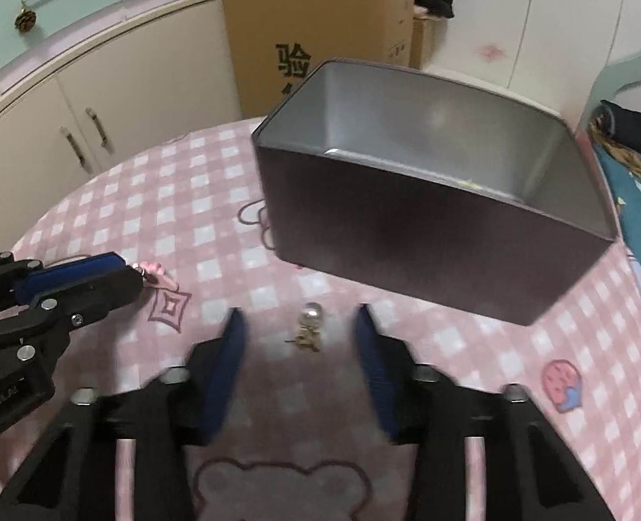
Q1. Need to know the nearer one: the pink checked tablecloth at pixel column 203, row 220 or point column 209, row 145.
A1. pink checked tablecloth at pixel column 203, row 220

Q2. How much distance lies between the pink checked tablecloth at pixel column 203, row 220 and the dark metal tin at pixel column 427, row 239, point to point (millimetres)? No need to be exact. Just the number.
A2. 125

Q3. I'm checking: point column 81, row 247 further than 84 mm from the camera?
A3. Yes.

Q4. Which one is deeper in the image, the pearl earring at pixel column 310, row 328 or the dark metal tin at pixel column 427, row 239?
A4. pearl earring

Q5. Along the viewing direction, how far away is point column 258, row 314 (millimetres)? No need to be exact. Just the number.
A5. 137

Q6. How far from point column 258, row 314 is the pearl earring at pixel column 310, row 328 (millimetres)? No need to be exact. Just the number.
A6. 25

